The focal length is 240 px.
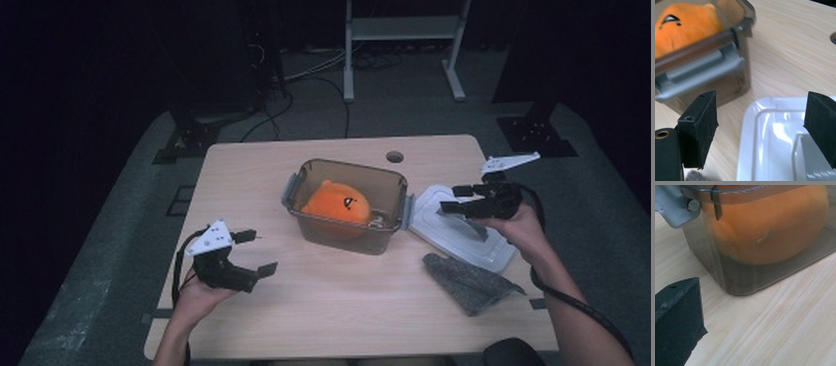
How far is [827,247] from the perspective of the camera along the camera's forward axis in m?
0.286

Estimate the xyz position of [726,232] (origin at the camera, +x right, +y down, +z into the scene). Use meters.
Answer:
(-0.014, -0.034, 0.195)

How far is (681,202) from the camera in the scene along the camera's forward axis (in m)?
0.189

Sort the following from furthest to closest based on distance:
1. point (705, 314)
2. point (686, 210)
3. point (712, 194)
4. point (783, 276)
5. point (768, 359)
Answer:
1. point (783, 276)
2. point (705, 314)
3. point (768, 359)
4. point (686, 210)
5. point (712, 194)

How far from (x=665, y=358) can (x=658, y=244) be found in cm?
28.5

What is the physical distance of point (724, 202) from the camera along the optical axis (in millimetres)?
161

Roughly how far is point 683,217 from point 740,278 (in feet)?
0.266

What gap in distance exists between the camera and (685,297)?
0.082 metres

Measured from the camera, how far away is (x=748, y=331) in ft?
0.761

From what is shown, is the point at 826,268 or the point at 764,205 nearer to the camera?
the point at 764,205

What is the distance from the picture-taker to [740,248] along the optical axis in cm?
21.2

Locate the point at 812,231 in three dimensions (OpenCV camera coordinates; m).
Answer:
(0.070, -0.047, 0.245)

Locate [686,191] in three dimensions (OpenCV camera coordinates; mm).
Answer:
(-38, -56, 166)

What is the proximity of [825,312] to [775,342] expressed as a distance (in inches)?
2.44

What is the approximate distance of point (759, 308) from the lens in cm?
24.9

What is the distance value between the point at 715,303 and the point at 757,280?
49 mm

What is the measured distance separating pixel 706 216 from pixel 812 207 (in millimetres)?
98

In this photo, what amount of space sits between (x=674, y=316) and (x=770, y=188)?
121 millimetres

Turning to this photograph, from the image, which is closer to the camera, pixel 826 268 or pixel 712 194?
pixel 712 194

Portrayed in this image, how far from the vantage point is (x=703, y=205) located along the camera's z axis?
0.180m

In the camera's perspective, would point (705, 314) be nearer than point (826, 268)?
Yes

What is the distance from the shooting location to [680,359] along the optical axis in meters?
0.080

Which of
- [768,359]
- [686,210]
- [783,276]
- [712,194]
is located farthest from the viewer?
[783,276]
